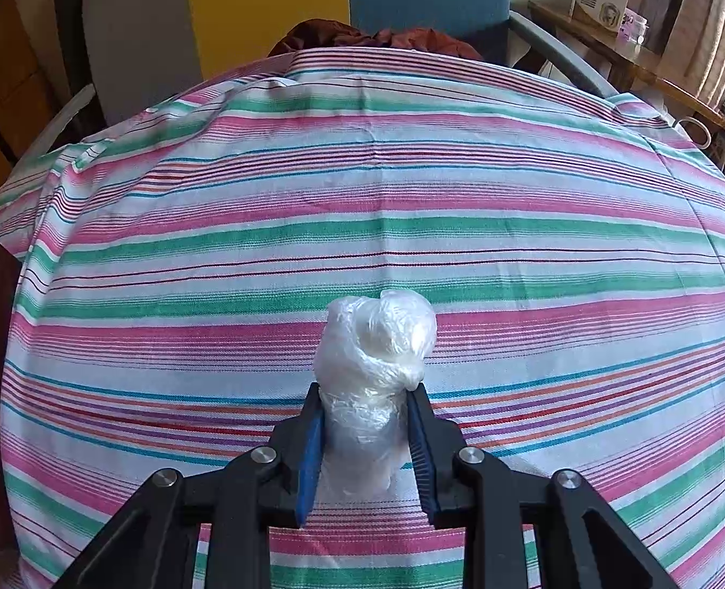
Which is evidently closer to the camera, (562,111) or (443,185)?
(443,185)

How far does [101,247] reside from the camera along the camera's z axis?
0.194 meters

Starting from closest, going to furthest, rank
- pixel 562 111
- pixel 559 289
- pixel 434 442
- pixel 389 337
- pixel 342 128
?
pixel 434 442 → pixel 389 337 → pixel 559 289 → pixel 342 128 → pixel 562 111

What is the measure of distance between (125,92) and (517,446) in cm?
109.9

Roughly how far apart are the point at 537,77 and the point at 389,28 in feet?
1.578

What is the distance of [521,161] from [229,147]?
0.230 metres

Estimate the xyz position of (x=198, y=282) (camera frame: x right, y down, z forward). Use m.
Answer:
(-0.096, -0.007, 0.177)

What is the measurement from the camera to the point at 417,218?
0.193 metres

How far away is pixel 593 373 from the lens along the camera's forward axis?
142 millimetres

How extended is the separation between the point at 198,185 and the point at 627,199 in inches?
13.61

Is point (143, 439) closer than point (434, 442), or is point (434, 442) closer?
point (434, 442)

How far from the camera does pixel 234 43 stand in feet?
1.893

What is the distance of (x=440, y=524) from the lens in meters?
0.063

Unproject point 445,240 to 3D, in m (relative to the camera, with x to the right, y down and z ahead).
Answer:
(0.048, -0.031, 0.185)

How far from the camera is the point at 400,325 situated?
0.351 ft

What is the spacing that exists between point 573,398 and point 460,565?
0.098 m

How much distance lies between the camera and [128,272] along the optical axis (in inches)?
7.15

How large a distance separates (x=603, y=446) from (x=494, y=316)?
94 millimetres

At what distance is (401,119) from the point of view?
0.803ft

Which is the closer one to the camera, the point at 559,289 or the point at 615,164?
the point at 559,289

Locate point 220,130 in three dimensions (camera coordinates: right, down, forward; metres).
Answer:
(-0.115, -0.133, 0.227)

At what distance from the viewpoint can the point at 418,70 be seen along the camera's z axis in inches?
10.48

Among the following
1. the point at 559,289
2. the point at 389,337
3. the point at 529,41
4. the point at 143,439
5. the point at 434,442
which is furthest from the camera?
the point at 529,41
